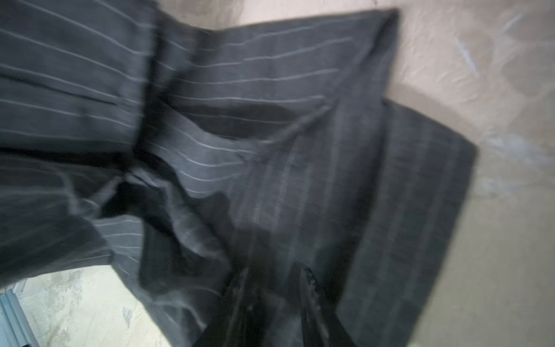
How far is the spot at pixel column 232, row 268 from the spot at pixel column 456, row 255, in centimetres? Around 10.2 cm, point to point.
The spot at pixel column 131, row 43 is how far from the camera, in centimetres? Looks like 10.0 cm.
Camera distance of the spot at pixel column 456, row 255, in centimetres? It's about 8.4 cm away.
depth from camera for the spot at pixel column 232, row 268
In centimetres, please. It's roughly 9.9 cm from the lens.
Next, the distance between the spot at pixel column 83, row 35 and the spot at pixel column 434, row 97. In centimetres, please. About 16.7 cm, straight-line.
Please report the distance between the lens and the spot at pixel column 146, row 73. In centimetres, please. I'd say 10.7 cm.
